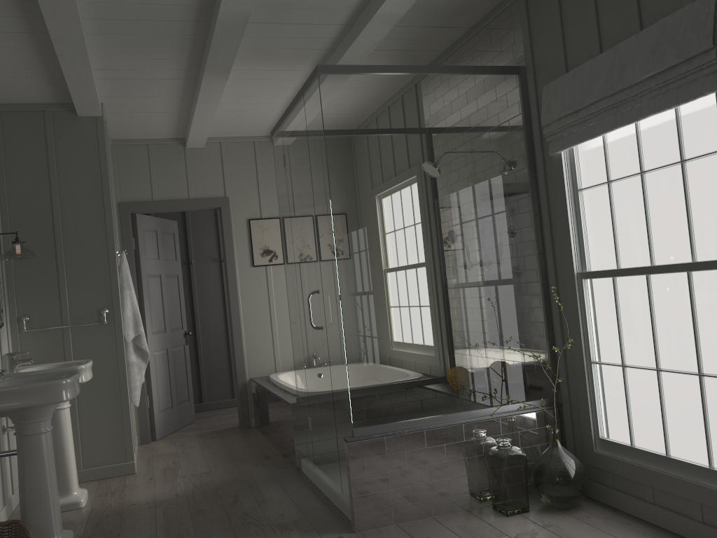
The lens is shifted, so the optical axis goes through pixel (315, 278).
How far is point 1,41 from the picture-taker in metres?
3.48

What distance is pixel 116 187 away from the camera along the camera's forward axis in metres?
5.64

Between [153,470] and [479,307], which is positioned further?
[153,470]

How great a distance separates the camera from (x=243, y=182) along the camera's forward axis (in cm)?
596

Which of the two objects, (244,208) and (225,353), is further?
(225,353)

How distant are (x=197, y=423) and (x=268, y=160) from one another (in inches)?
108

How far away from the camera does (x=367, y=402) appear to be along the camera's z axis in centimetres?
316

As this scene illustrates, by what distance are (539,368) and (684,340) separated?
91 centimetres

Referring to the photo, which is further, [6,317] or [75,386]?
[6,317]

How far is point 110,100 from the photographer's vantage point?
15.2ft

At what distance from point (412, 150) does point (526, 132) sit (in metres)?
0.70

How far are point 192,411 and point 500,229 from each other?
162 inches

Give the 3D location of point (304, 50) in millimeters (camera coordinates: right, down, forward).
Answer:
(-65, -1487, 4027)

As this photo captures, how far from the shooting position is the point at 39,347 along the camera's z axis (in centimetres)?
447

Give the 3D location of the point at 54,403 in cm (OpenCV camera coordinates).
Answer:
(-126, 60, 301)

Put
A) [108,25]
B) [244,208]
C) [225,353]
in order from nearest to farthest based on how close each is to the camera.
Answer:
[108,25] < [244,208] < [225,353]

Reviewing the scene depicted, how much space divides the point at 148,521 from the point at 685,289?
2.98m

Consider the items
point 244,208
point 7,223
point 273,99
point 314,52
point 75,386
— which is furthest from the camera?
point 244,208

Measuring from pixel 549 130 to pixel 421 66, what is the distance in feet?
2.45

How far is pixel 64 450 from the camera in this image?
3921 millimetres

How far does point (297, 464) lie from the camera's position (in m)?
4.25

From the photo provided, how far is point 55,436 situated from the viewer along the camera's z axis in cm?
391

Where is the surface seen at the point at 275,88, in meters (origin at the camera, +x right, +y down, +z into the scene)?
(-0.30, -1.45, 4.71)
